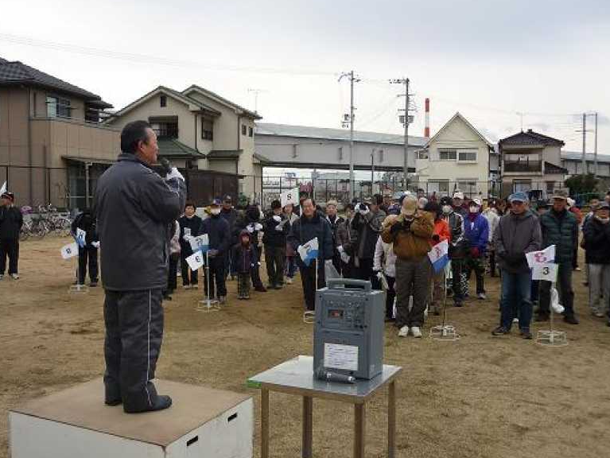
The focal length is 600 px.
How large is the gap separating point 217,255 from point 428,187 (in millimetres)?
37605

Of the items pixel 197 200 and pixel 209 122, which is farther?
pixel 209 122

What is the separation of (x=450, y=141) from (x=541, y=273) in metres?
39.4

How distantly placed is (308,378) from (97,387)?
1393 millimetres

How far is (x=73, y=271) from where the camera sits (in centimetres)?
1372

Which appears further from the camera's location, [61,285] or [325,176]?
[325,176]

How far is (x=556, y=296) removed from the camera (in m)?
7.95

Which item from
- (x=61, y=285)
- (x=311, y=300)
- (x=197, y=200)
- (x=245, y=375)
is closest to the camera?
(x=245, y=375)

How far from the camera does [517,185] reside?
44566 millimetres

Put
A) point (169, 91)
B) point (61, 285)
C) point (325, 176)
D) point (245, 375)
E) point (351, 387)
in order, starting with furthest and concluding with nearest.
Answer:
point (325, 176) → point (169, 91) → point (61, 285) → point (245, 375) → point (351, 387)

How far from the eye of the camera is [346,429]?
484cm

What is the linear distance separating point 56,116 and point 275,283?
18462 mm

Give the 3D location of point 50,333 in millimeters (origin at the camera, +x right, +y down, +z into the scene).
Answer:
(-3400, 1397, 7998)

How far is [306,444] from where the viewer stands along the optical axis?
4.01 metres

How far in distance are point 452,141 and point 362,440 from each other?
44.4 metres

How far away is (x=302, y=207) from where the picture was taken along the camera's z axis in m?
9.34

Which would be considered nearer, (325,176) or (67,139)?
(67,139)

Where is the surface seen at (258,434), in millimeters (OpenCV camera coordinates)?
(-372, 1631, 4767)

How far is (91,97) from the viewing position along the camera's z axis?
93.0 ft

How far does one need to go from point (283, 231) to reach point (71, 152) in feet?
57.2

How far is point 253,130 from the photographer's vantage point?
38.7 meters

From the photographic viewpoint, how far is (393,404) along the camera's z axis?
148 inches

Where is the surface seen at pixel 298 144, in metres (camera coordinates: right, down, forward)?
(-0.60, -8.00, 56.69)
